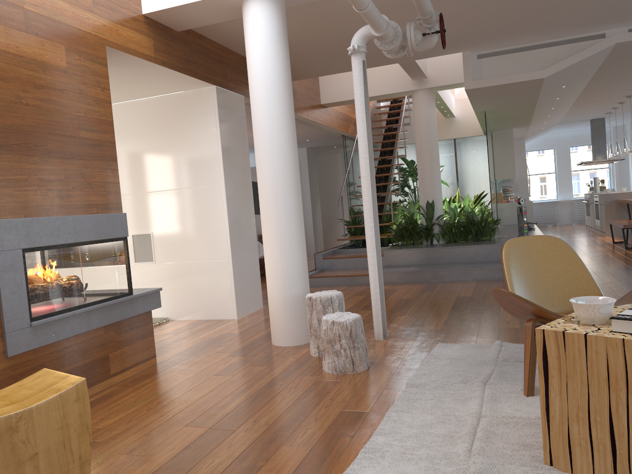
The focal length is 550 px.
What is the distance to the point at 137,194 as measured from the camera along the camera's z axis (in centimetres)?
565

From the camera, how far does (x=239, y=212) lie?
18.2ft

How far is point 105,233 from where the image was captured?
12.1 feet

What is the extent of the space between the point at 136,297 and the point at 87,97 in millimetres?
1411

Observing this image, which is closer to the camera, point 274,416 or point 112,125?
point 274,416

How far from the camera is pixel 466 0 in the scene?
15.7ft

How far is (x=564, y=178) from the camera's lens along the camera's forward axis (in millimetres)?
15237

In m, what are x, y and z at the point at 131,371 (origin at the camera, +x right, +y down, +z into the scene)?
(-1.28, 0.93, 3.79)

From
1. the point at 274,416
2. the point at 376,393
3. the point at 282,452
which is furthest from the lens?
the point at 376,393

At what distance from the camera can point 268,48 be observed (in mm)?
4005

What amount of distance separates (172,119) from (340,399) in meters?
3.61

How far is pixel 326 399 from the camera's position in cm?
290

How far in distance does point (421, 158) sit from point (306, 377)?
17.0ft

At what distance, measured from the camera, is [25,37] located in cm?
318

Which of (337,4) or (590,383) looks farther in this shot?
(337,4)

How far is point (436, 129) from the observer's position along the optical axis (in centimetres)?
784

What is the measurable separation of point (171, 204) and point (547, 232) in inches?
399

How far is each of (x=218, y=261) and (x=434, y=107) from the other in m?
4.14

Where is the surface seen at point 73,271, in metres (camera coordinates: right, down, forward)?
(-1.51, 0.22, 3.41)

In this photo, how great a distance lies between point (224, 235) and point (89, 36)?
87.8 inches

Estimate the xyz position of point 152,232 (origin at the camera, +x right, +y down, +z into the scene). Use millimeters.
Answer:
(-1684, -41, 5624)

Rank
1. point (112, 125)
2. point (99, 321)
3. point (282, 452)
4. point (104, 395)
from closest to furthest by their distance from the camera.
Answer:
point (282, 452) → point (104, 395) → point (99, 321) → point (112, 125)

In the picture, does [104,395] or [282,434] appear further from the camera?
[104,395]
